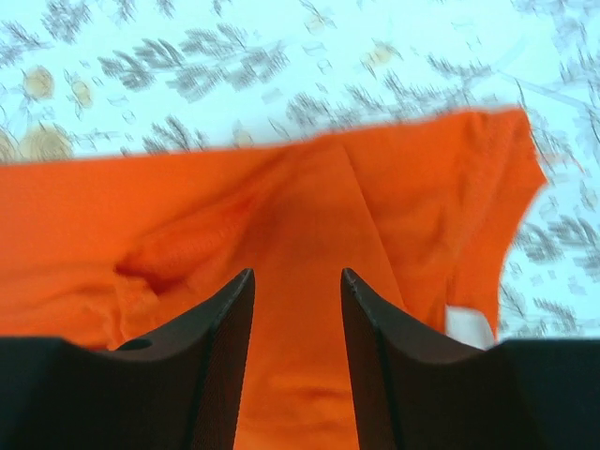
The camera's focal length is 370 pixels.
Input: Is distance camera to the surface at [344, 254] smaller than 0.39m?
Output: yes
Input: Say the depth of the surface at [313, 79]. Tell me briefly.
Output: From the viewpoint of this photo, the surface at [313, 79] is 0.202m away.
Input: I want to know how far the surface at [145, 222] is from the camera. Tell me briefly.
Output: The surface at [145, 222] sits 0.216m from the camera.
